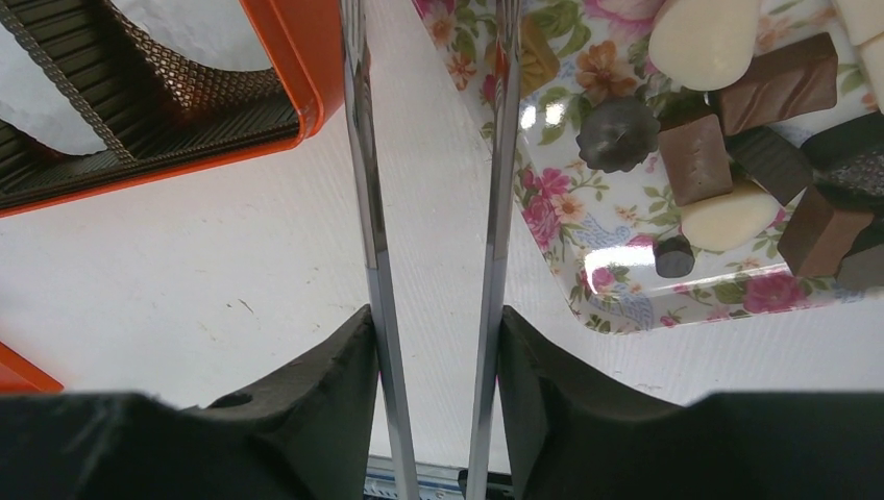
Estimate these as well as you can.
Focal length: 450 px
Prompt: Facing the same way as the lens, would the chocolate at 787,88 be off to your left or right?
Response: right

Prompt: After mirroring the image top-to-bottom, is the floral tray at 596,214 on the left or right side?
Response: right

